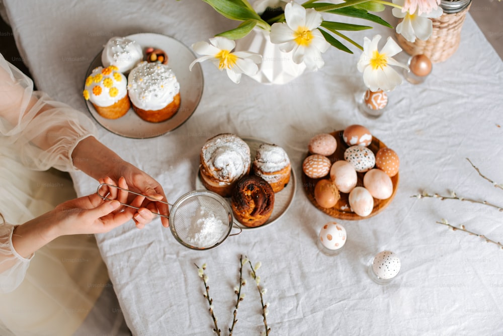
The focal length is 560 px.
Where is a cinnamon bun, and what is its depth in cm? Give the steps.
Pixel: (224, 163)
Edges: (215, 191), (233, 134)
Size in pixels = sqrt((233 - 215)**2 + (191 - 134)**2) = 60 px
Physical size ~ 9.1 cm
Depth = focal length * physical size / size in pixels = 560 * 9.1 / 60 = 84.9 cm
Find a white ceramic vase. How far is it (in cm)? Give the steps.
Pixel: (270, 59)
Edges: (245, 36), (293, 79)
Size in pixels = sqrt((293 - 245)**2 + (79 - 36)**2) = 64 px
Physical size ~ 10.3 cm
Depth = focal length * physical size / size in pixels = 560 * 10.3 / 64 = 90.1 cm
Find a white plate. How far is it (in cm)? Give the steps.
Pixel: (183, 78)
Edges: (122, 135), (189, 50)
Size in pixels = sqrt((189 - 122)**2 + (135 - 50)**2) = 108 px
Physical size ~ 18.0 cm
Depth = focal length * physical size / size in pixels = 560 * 18.0 / 108 = 93.3 cm
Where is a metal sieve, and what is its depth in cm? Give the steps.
Pixel: (193, 217)
Edges: (97, 189), (242, 230)
Size in pixels = sqrt((242 - 97)**2 + (230 - 189)**2) = 151 px
Physical size ~ 21.8 cm
Depth = focal length * physical size / size in pixels = 560 * 21.8 / 151 = 80.8 cm
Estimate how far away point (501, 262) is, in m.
0.861
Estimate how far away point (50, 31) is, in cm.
97.3
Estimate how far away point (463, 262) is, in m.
0.861
